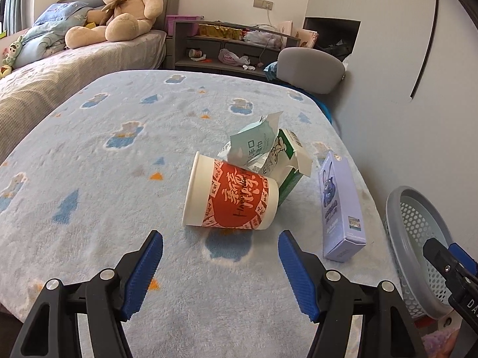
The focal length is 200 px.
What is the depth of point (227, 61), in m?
1.180
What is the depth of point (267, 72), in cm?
100.3
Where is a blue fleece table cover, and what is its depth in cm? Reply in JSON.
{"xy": [101, 174], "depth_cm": 23.6}
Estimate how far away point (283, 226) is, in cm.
21.8
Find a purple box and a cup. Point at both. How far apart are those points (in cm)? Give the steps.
Purple box: at (344, 233), depth ≈ 16.5 cm
Cup: at (225, 195), depth ≈ 16.6 cm
Gap in the image plane ≈ 12.1 cm
Depth gap = 16.6 - 16.5 = 0.1 cm
Total distance = √(gap in the image plane² + depth gap²) = √(12.1² + 0.1²) = 12.1 cm
